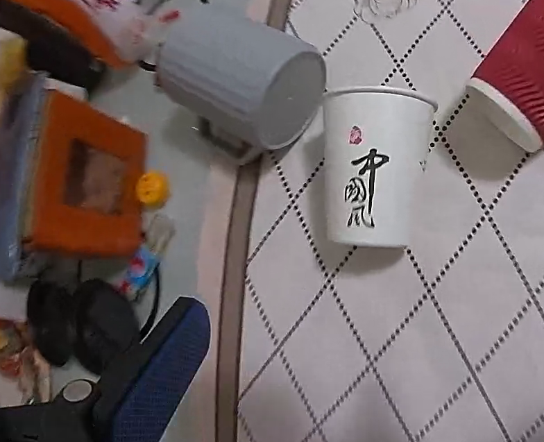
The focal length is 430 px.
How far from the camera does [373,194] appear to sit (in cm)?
23.2

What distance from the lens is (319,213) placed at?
306 mm

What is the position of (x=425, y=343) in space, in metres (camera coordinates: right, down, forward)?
(0.097, 0.083, 0.260)

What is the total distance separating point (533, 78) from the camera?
19.1 cm

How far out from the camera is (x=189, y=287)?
0.355 metres

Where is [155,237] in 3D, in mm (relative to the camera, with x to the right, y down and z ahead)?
(-105, 16, 374)

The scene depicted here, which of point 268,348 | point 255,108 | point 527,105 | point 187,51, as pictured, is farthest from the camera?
point 268,348

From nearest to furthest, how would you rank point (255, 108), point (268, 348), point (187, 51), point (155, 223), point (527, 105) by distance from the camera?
point (527, 105) → point (255, 108) → point (187, 51) → point (268, 348) → point (155, 223)

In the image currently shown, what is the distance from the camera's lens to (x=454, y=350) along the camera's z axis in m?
0.252

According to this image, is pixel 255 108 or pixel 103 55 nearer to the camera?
pixel 255 108

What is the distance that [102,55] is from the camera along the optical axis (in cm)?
39.4

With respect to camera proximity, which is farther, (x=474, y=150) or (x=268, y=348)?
(x=268, y=348)

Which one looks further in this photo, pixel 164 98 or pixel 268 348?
pixel 164 98

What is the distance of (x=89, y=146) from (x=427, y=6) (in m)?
0.298

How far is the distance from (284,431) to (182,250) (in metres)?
0.169

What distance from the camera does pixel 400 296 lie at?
0.893 ft

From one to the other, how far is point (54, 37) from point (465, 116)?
0.394 m

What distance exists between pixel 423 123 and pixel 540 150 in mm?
91

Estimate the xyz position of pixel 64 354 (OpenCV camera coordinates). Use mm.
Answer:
(-227, 142, 399)

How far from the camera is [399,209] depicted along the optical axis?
233 mm

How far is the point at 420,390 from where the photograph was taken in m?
0.257

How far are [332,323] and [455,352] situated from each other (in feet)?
0.283

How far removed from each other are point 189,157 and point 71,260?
185mm
